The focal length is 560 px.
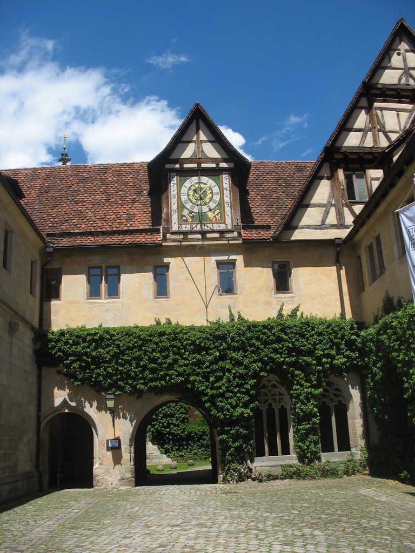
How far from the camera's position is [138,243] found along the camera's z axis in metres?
20.0

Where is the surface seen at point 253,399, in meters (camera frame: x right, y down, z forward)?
(1.49, 4.04, 18.38)

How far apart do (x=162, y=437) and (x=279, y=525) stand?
70.5 feet

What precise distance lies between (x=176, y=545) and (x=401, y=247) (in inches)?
425

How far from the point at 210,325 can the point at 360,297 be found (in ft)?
18.4

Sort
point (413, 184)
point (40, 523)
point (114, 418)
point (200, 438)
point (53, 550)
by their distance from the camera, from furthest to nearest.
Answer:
point (200, 438) → point (114, 418) → point (413, 184) → point (40, 523) → point (53, 550)

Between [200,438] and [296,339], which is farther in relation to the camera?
[200,438]

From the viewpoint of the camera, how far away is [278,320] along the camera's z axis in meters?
19.1

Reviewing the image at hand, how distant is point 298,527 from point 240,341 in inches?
348

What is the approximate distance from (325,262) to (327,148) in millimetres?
4242

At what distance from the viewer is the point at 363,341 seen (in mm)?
18844

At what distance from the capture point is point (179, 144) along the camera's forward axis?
69.4ft

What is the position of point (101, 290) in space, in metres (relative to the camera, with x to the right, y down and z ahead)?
(-3.75, 0.49, 19.97)

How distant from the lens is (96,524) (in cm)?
1143

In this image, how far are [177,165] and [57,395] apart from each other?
30.3 ft

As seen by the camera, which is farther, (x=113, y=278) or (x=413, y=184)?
(x=113, y=278)

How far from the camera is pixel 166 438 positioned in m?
31.1

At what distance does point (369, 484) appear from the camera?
15.7 metres

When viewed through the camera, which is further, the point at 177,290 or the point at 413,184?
the point at 177,290

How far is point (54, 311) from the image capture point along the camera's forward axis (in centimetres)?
1964

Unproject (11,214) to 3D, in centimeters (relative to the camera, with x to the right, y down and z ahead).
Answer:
(-583, -184, 1667)

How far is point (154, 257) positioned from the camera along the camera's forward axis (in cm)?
2031

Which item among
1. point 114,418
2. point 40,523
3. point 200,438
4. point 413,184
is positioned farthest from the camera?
point 200,438
